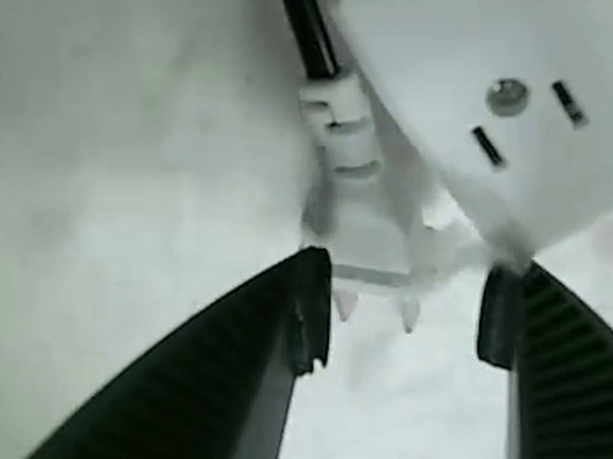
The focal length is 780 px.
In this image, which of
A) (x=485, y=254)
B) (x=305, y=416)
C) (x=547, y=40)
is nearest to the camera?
(x=547, y=40)

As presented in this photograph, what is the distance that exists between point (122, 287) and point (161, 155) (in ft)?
0.105

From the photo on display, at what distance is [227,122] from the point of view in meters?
0.130

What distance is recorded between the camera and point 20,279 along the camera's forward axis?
0.157 meters

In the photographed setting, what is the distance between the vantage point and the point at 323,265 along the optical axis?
0.127m

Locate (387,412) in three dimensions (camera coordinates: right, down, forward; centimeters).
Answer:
(1.7, 3.8, 16.4)

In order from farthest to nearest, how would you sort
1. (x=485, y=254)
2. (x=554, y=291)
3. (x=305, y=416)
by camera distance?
(x=305, y=416), (x=485, y=254), (x=554, y=291)

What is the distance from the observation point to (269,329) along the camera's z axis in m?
0.114

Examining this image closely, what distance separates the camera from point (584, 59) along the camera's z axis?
0.311 ft

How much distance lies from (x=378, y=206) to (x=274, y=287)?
0.021m

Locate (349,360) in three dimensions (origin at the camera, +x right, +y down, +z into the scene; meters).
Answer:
(0.009, 0.026, 0.157)

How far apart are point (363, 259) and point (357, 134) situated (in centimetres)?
2.3

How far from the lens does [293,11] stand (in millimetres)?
109

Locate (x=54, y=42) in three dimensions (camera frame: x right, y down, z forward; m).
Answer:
(-0.039, -0.030, 0.126)

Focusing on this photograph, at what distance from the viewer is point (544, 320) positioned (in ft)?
0.364

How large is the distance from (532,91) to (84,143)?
77mm

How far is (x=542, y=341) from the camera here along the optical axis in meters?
0.107

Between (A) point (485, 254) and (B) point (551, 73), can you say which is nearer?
(B) point (551, 73)

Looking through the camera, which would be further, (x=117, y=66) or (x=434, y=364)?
(x=434, y=364)

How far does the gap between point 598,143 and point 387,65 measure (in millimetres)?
30

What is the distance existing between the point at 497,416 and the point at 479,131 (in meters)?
0.079

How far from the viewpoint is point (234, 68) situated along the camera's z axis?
0.124 metres

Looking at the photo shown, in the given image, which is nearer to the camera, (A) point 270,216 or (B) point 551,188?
(B) point 551,188
